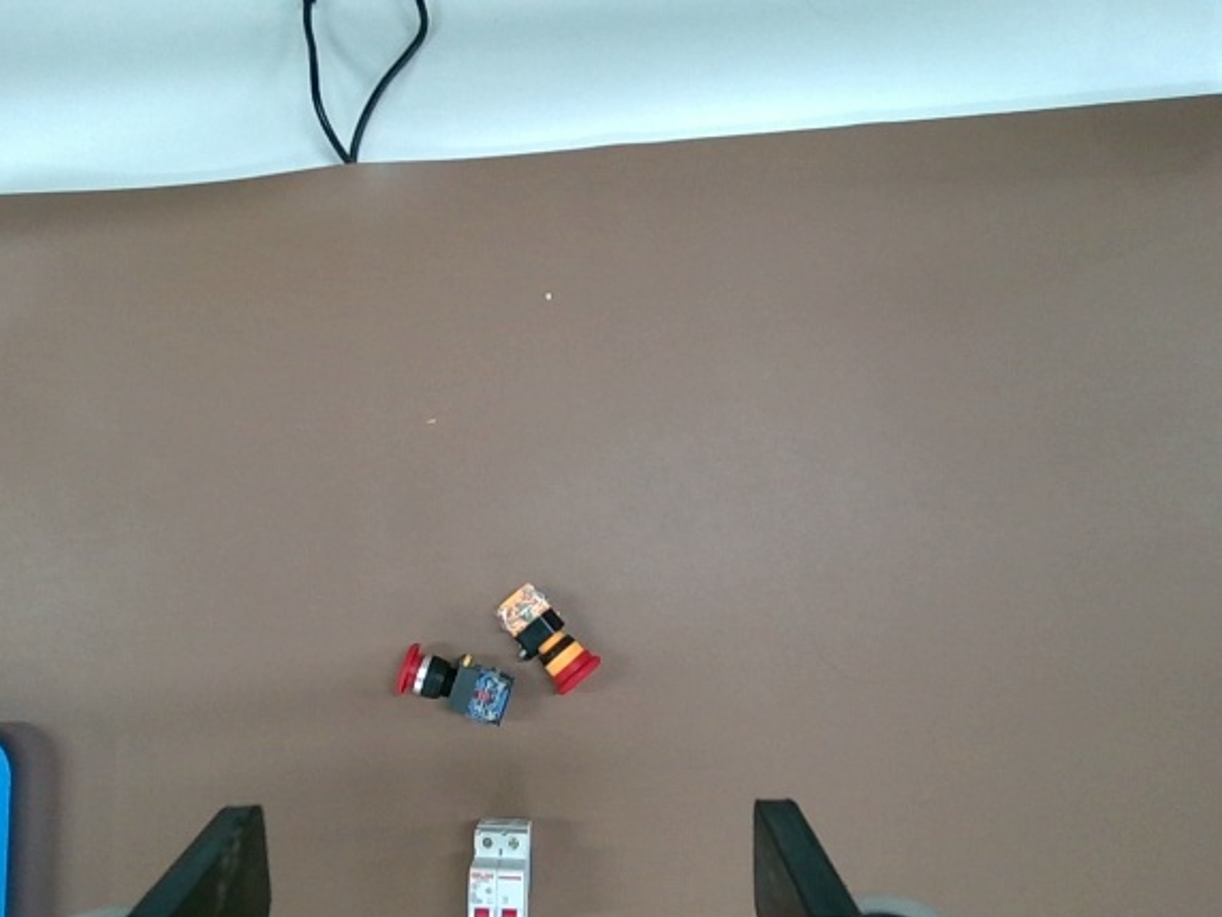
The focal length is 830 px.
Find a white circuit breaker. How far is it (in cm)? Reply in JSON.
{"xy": [498, 883], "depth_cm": 52.4}
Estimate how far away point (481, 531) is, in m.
0.608
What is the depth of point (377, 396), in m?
0.618
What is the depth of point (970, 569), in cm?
59.7
